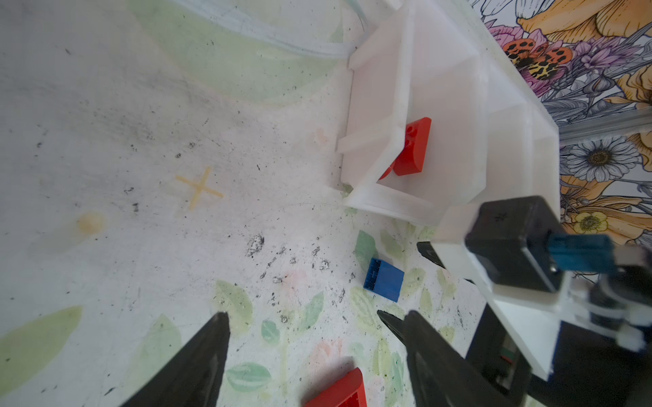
Let me know the depth of the blue brick @ (384, 280).
(1) 61.5 cm (2) 100.0 cm (3) 37.8 cm (4) 23.3 cm
4
What's the spatial distance between the blue brick @ (384, 280) and point (345, 394)?
(1) 4.8 cm (2) 9.8 cm (3) 2.3 cm
2
Point (441, 72) is how far from point (102, 262)?
(1) 22.7 cm (2) 34.3 cm
2
Tell me how far it is between point (73, 248) and point (259, 218).
(1) 10.7 cm (2) 17.8 cm
1
I want the one farther from the camera, point (215, 361) or point (102, 262).
(1) point (102, 262) (2) point (215, 361)
1
How far does point (215, 361) sit from point (297, 229)?
(1) 6.4 cm (2) 12.4 cm
2
Is point (345, 394) more than 40 cm from where the picture was taken?
(1) No (2) Yes
1
